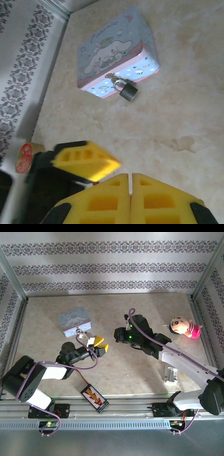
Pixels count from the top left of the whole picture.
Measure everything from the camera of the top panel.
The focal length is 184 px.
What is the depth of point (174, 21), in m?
0.39
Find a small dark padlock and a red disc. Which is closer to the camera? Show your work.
Small dark padlock: at (128, 91), depth ≈ 38.6 cm
Red disc: at (22, 159), depth ≈ 53.3 cm
Depths: 38.6 < 53.3
Answer: small dark padlock
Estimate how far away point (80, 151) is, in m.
0.18
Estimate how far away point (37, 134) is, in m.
0.60
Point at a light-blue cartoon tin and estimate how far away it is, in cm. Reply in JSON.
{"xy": [115, 51], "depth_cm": 36.3}
